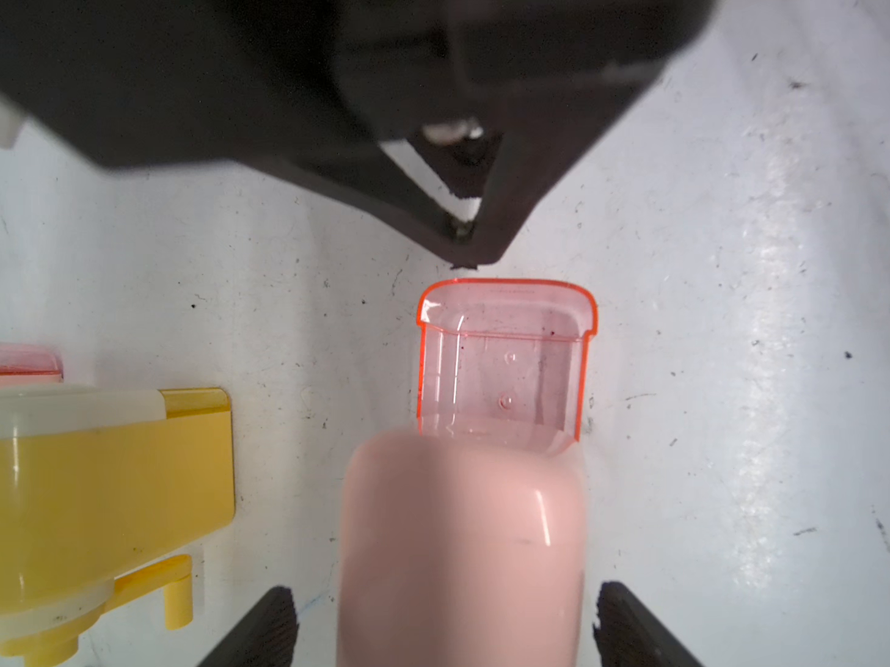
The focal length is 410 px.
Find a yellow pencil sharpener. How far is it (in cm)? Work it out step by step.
Position in the image: (81, 479)
Opposite edges: (79, 386), (92, 624)
Size in pixels = √((92 - 79)² + (624 - 386)²) = 238 px
True size ≈ 7.7 cm
Depth = focal length × true size / size in pixels = 410 × 7.7 / 238 = 13.3 cm
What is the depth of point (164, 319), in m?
0.200
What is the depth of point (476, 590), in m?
0.075
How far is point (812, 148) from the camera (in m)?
0.126
